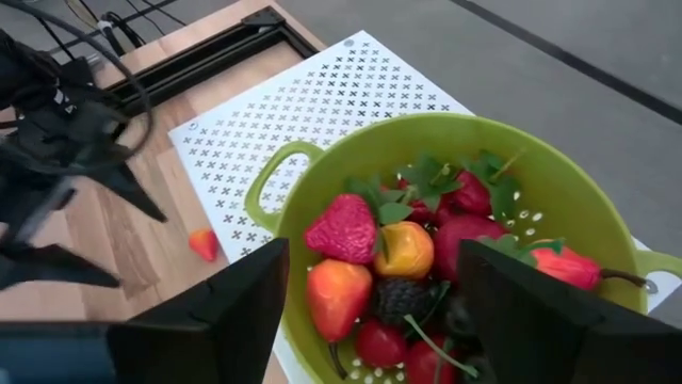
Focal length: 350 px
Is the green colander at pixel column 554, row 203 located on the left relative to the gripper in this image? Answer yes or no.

No.

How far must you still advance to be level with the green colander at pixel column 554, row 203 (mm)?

61

